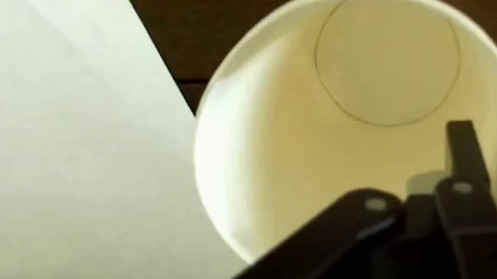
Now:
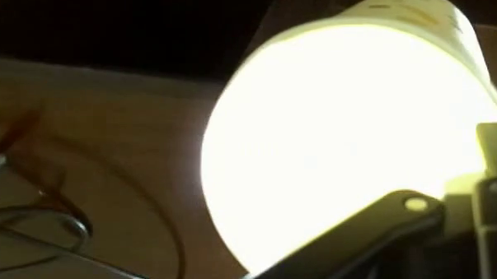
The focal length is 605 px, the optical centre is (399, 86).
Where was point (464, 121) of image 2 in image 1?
moved
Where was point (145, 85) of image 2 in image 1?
out of view
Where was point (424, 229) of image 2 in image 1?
on the gripper
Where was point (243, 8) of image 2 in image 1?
out of view
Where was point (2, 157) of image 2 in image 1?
out of view
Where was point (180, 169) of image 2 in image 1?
out of view
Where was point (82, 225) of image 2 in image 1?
out of view
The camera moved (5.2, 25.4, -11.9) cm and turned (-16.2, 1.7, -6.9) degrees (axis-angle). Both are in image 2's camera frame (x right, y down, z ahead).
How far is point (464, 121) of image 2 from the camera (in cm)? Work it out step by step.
In image 1: it moved, so can't triangulate
Depth ≈ 16.9 cm
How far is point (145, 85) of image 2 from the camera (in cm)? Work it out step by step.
In image 1: out of view, so can't triangulate
Depth ≈ 30.9 cm
